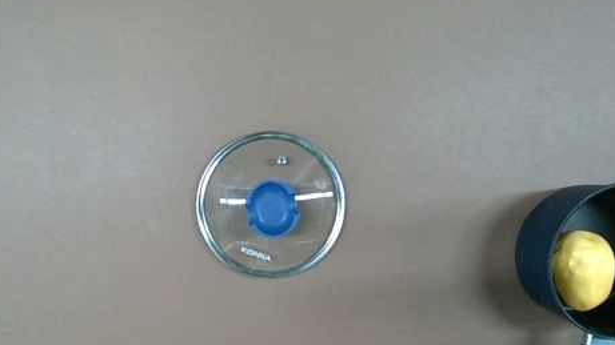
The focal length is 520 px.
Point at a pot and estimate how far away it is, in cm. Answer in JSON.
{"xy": [540, 271], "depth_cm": 55.6}
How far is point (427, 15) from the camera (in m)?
0.587
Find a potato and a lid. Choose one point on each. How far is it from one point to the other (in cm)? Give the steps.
Potato: pixel (583, 269), depth ≈ 55.5 cm
Lid: pixel (271, 204), depth ≈ 55.4 cm
Offset across the image ≈ 34.5 cm
Depth offset = 55.5 − 55.4 = 0.1 cm
Straight-line distance = √(offset across the image² + depth offset²) = √(34.5² + 0.1²) = 34.5 cm
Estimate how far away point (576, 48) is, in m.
0.593
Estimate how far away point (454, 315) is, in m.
0.631
